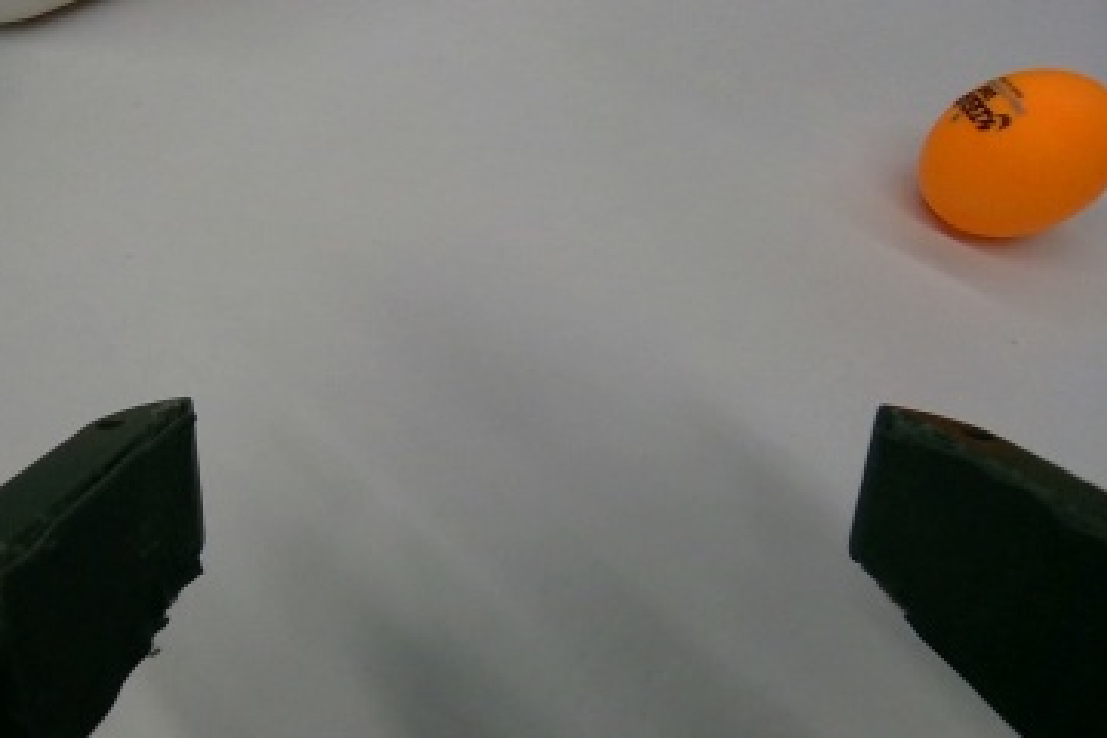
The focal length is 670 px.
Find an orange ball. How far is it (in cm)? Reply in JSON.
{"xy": [1022, 149], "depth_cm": 15.4}
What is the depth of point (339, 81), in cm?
23.0
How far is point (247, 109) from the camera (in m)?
0.22
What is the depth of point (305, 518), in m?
0.14
